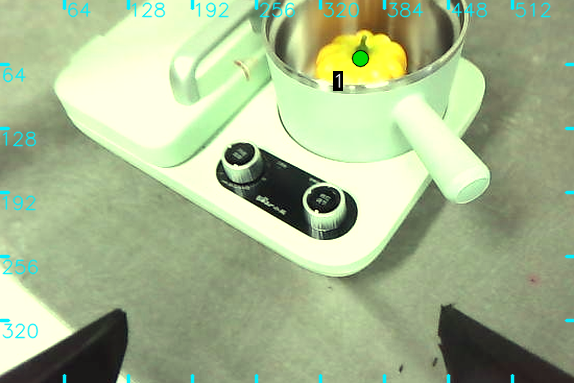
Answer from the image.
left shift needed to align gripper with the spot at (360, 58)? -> no
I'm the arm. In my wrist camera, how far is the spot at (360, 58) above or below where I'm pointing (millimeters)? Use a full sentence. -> The TCP, moving up or down in the tool frame to center on the spot at (360, 58), needs to go 49 mm up.
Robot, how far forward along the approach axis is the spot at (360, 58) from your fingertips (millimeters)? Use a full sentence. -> Moving straight along its axis, the tool tip reaches the level of the spot at (360, 58) after 302 mm.
